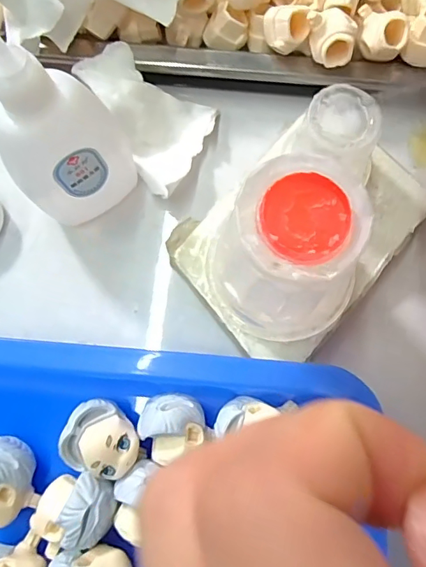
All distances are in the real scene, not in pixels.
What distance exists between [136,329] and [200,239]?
0.05 m

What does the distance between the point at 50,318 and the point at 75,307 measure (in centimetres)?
1.1

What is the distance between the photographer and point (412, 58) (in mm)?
194

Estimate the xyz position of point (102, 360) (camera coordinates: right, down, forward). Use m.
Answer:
(-0.039, 0.027, 0.166)

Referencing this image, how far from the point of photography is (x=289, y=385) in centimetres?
16.2

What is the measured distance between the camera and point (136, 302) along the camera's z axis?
0.648 ft

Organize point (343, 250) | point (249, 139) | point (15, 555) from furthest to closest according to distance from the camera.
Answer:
1. point (249, 139)
2. point (15, 555)
3. point (343, 250)

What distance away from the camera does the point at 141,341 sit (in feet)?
0.63

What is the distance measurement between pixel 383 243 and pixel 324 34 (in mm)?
91

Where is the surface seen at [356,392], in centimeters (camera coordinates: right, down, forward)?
(5.0, 3.8, 16.1)

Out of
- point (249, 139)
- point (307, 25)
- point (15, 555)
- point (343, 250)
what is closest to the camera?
point (343, 250)

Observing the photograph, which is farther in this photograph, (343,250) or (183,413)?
(183,413)

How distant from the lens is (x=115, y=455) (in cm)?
15.9

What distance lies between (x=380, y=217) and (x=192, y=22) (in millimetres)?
125

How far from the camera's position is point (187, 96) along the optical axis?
218mm

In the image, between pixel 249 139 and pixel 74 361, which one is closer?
pixel 74 361

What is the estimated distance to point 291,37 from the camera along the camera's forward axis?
0.615 ft

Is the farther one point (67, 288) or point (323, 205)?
point (67, 288)

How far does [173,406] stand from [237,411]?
0.88 inches

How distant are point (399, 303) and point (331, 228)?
7.8cm

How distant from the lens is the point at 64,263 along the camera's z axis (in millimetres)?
202

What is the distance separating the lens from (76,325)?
196 millimetres

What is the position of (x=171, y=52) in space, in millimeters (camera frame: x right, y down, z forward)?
(-19, -105, 204)
